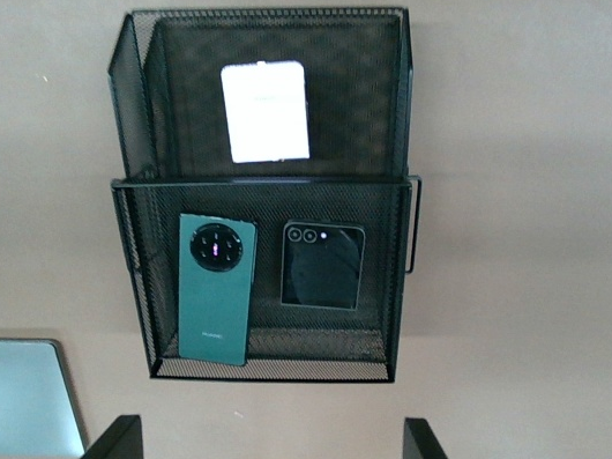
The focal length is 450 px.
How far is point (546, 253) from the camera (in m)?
0.533
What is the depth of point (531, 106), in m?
0.469
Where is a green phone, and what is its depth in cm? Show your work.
Position in the image: (215, 288)
Endpoints: (178, 287), (251, 291)
Size in pixels = sqrt((251 - 178)^2 + (291 - 287)^2) = 73 px
True size ≈ 7.0 cm
Distance = focal length * true size / size in pixels = 450 * 7.0 / 73 = 43.2 cm
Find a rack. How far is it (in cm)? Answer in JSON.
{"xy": [269, 184], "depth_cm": 36.7}
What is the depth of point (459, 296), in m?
0.562
